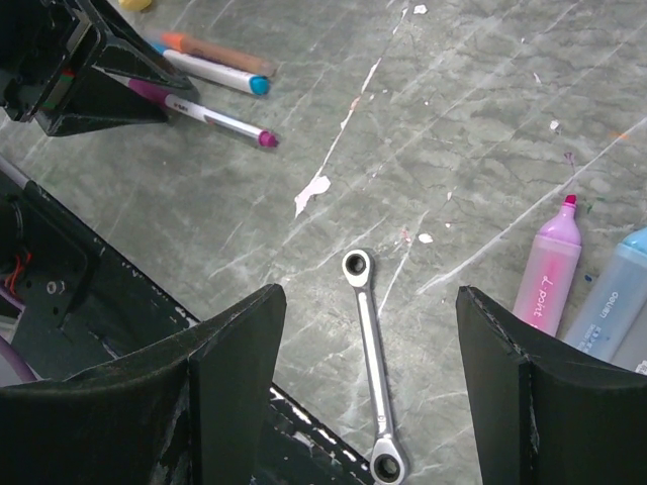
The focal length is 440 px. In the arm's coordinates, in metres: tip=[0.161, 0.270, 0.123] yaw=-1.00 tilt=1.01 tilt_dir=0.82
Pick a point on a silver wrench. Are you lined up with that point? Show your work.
Silver wrench: pixel (357, 265)
Going straight down, the gripper lands at: (451, 289)
Offset right in the image ≈ -0.058 m
Offset up in the image ≈ 0.015 m
Image right, in the arm's axes = (cos(yaw), sin(yaw)) = (cos(-1.00), sin(-1.00)) = (0.540, -0.841)
Image up, in the arm's axes = (-sin(yaw), cos(yaw)) = (0.841, 0.540)
Move = offset right × image right + offset up × image up = -0.058 × (0.540, -0.841) + 0.015 × (0.841, 0.540) = (-0.019, 0.057) m
Goal = tip + move = (0.161, 0.270) + (-0.019, 0.057) = (0.142, 0.327) m
Length of the move = √((-0.019)² + 0.057²) = 0.060 m
Lined up (within 0.02 m)? 0.060 ≥ 0.02, so no
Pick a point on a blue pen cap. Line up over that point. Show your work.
Blue pen cap: pixel (646, 239)
Going straight down, the gripper lands at: (451, 289)
Offset right in the image ≈ 0.099 m
Offset up in the image ≈ 0.024 m
Image right, in the arm's axes = (cos(yaw), sin(yaw)) = (cos(-1.00), sin(-1.00)) = (0.540, -0.841)
Image up, in the arm's axes = (-sin(yaw), cos(yaw)) = (0.841, 0.540)
Move = offset right × image right + offset up × image up = 0.099 × (0.540, -0.841) + 0.024 × (0.841, 0.540) = (0.074, -0.070) m
Goal = tip + move = (0.161, 0.270) + (0.074, -0.070) = (0.235, 0.200) m
Length of the move = √(0.074² + (-0.070)²) = 0.102 m
Lined up before the move (within 0.02 m)? 0.102 ≥ 0.02, so no
